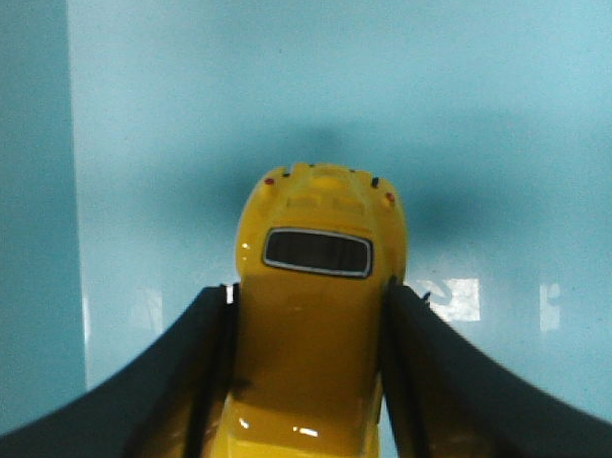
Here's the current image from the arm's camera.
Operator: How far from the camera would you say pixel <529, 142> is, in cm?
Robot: Around 19.6 cm.
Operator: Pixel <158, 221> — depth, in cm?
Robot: I'd say 21.2 cm.
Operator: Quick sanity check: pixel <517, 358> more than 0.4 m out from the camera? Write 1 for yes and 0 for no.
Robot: 0
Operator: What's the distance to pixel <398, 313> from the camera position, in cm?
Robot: The depth is 10.7 cm.
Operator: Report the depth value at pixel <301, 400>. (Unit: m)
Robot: 0.112 m, roughly.
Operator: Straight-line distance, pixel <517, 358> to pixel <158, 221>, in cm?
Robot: 15.9 cm
